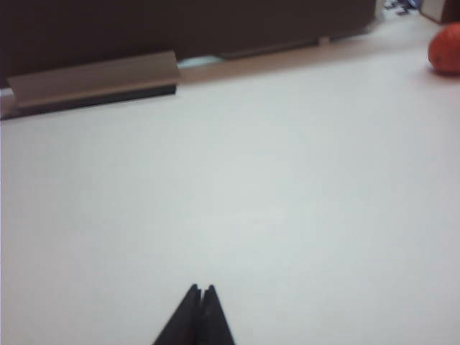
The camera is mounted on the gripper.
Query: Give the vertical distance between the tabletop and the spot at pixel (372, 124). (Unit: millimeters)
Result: ~0 mm
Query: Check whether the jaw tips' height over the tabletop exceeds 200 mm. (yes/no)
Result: No
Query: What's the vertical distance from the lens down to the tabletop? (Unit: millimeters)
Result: ~254 mm
